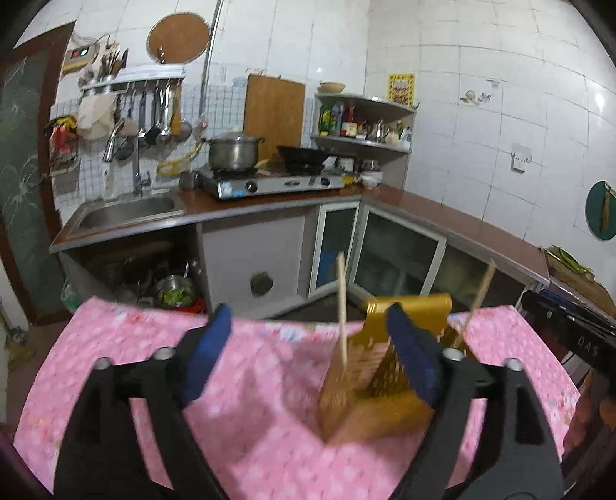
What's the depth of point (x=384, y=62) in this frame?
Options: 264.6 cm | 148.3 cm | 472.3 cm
148.3 cm
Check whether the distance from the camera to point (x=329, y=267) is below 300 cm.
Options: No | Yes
Yes
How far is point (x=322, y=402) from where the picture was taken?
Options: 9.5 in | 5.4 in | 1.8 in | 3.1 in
9.5 in
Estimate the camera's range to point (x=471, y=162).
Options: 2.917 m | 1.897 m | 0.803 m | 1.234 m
1.234 m
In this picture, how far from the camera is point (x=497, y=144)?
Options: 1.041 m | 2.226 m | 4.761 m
1.041 m
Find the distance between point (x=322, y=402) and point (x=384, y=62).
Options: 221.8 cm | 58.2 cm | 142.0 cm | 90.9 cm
221.8 cm
